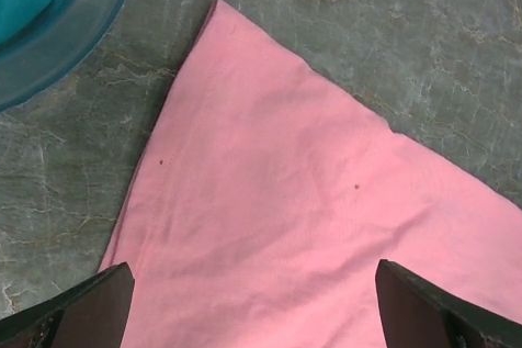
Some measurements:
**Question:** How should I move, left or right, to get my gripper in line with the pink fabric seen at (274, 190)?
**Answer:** right

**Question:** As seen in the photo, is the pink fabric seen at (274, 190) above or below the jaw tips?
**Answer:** above

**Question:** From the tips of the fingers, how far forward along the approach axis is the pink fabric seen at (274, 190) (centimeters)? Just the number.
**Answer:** 9.5

